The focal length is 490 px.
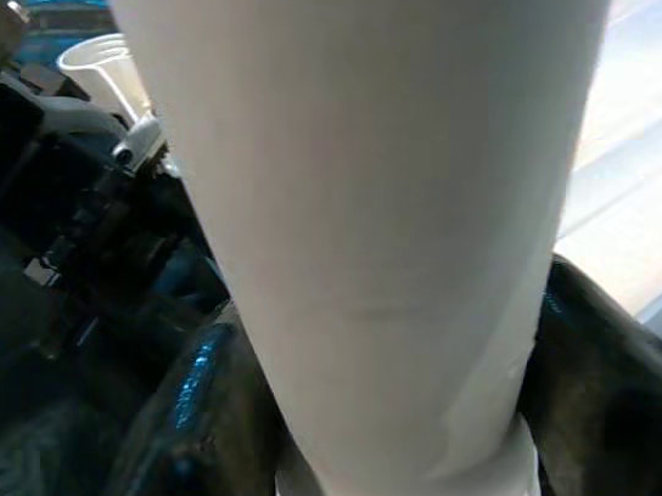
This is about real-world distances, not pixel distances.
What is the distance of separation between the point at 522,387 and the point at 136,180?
11.6 cm

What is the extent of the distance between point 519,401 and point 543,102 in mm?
42

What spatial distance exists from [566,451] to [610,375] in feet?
0.04

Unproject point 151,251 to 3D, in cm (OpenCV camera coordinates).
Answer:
(-5.5, 0.1, 15.2)

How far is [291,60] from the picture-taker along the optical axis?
4.4 centimetres

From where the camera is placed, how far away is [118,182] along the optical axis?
0.14 meters

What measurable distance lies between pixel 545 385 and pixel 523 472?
19mm

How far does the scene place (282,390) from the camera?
0.201 feet

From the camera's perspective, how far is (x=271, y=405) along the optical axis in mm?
65

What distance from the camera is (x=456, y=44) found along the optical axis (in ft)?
0.14

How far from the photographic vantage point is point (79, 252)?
0.14 meters

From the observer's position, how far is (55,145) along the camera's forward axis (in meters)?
0.14

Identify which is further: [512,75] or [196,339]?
[196,339]

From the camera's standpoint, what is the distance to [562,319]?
0.06 meters

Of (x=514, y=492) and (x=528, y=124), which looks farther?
(x=514, y=492)

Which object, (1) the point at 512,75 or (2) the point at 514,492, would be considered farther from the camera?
(2) the point at 514,492

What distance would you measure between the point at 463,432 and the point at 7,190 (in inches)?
5.25

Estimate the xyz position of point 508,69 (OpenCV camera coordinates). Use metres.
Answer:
(0.017, -0.017, 0.045)

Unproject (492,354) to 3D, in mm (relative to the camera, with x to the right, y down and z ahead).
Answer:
(19, 12, 57)

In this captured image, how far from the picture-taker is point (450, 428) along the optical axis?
6.1cm
